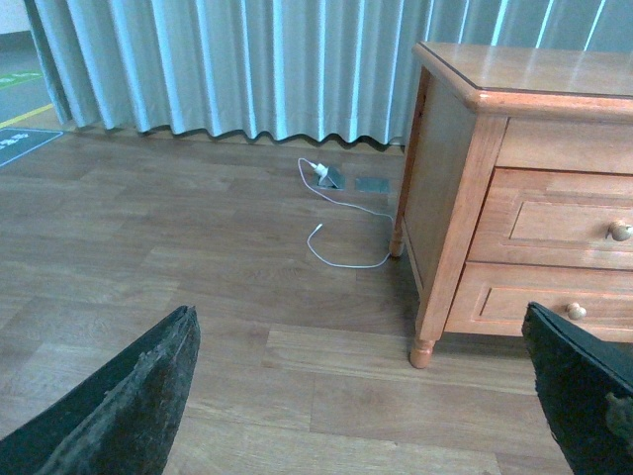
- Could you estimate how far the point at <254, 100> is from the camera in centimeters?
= 158.2
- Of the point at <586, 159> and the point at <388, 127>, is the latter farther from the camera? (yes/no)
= Yes.
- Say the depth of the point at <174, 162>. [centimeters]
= 147.3
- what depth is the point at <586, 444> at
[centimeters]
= 7.8
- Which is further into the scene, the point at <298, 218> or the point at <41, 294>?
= point at <298, 218>
